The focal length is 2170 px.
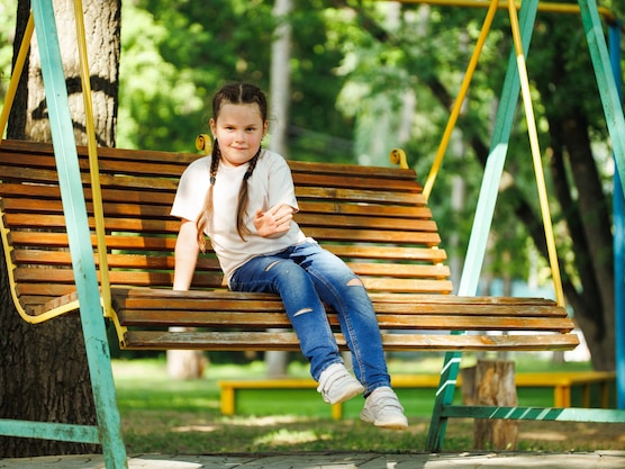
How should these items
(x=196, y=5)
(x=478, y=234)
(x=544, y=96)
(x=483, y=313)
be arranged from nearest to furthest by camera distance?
(x=483, y=313)
(x=478, y=234)
(x=544, y=96)
(x=196, y=5)

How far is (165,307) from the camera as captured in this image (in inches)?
276

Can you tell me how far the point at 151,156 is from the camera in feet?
30.7

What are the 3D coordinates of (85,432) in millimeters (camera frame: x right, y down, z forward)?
(-708, 618, 6786)

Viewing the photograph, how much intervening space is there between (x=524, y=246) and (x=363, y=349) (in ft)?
74.1

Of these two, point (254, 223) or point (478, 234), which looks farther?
point (478, 234)

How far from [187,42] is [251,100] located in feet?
89.5

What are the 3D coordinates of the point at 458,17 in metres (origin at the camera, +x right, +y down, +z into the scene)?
(1.49, -2.21, 22.16)

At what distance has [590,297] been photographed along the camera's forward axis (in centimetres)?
2133

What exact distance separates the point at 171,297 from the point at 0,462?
1472 mm

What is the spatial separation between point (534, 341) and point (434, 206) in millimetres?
35399

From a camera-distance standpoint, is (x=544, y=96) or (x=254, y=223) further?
(x=544, y=96)

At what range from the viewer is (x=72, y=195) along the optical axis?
7.00 metres

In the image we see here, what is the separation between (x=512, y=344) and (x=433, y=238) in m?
2.00

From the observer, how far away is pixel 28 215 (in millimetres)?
8467

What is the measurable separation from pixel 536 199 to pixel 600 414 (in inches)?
1155

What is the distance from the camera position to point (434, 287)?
934cm

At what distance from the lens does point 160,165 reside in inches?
369

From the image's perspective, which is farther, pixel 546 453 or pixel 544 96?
pixel 544 96

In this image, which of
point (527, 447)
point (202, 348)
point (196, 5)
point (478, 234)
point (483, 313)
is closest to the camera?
point (202, 348)

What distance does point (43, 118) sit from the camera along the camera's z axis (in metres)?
9.87

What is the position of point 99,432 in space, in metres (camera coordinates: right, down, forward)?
(-0.65, 0.61, 6.65)

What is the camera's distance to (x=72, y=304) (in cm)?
693
